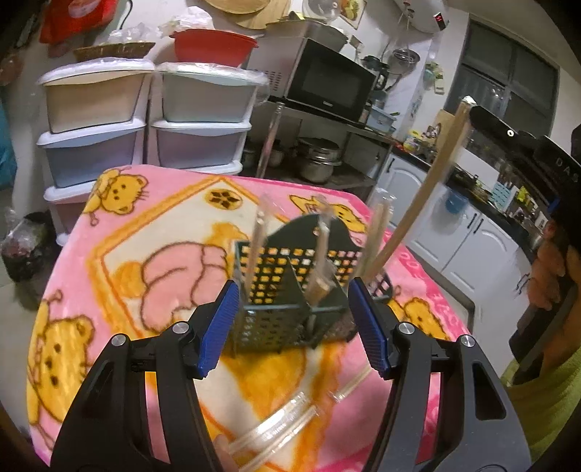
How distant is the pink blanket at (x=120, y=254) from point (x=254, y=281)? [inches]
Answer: 9.0 inches.
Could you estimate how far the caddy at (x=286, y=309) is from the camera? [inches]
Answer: 7.5 inches.
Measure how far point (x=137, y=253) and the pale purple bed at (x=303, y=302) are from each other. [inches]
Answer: I can't find the pale purple bed in this picture.
